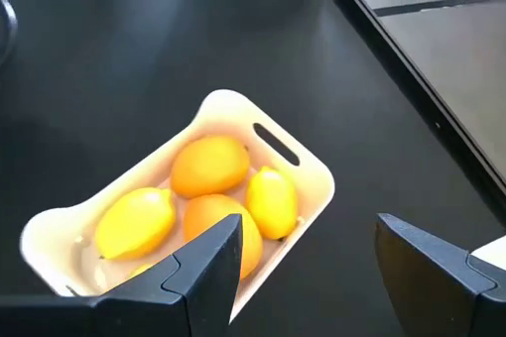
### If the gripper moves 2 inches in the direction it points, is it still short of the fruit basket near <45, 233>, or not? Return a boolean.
True

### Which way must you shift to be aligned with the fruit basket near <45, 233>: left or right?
To reach the fruit basket near <45, 233>, the hand has to go left.

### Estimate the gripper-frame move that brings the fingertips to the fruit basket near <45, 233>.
In the gripper's frame, the offset from the fingertips to the fruit basket near <45, 233> is 6.8 inches to the left, 2.0 inches down and 3.5 inches forward.

